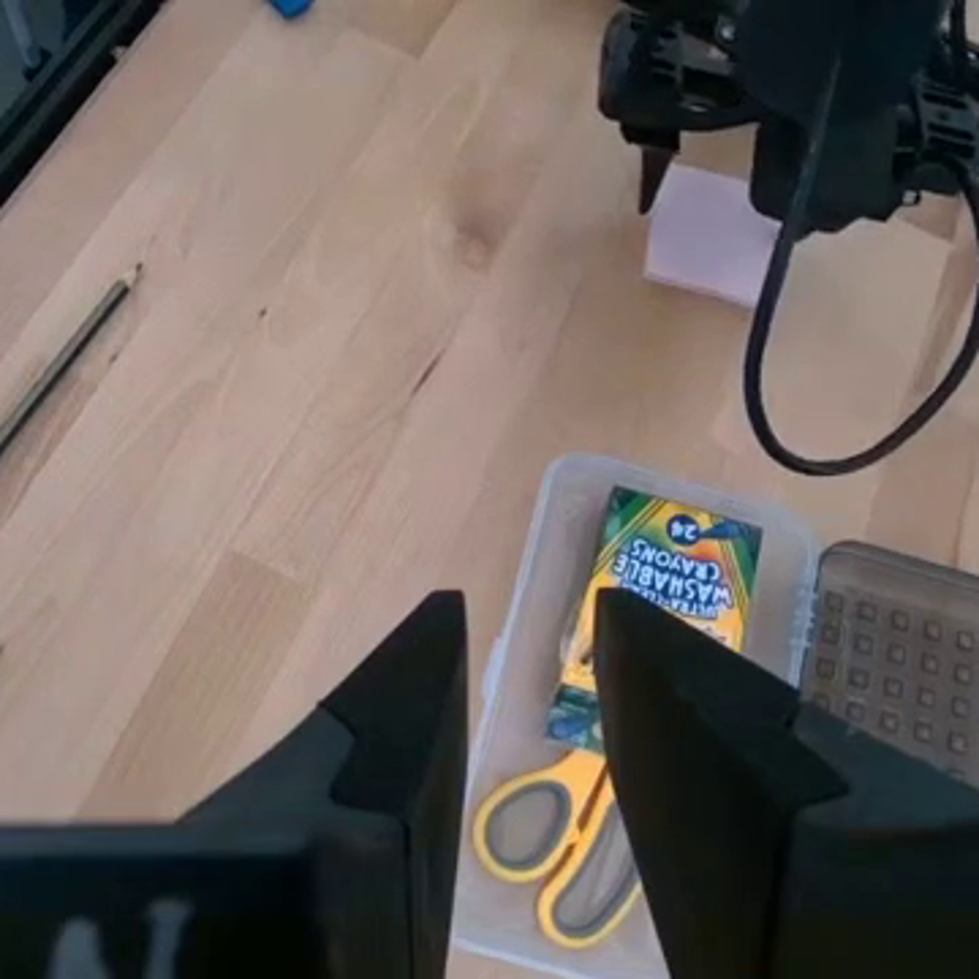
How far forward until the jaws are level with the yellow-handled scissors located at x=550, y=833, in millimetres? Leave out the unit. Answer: 217
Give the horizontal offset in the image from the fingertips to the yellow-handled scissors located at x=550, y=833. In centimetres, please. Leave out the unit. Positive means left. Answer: -3.4
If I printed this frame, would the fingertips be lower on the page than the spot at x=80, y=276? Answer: yes
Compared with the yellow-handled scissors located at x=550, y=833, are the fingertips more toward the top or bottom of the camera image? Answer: top
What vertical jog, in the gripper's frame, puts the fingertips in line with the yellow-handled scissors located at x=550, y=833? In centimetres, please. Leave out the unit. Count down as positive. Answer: 22.6
